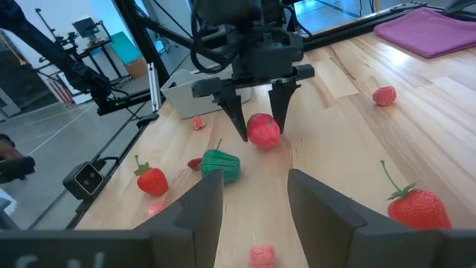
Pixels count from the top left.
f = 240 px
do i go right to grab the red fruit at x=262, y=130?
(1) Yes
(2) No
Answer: 1
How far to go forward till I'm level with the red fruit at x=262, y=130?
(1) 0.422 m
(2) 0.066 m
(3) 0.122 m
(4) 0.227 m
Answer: 4
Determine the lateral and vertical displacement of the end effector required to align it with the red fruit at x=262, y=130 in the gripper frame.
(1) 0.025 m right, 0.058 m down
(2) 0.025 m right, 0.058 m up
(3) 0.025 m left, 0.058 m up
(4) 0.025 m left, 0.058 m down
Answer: 1
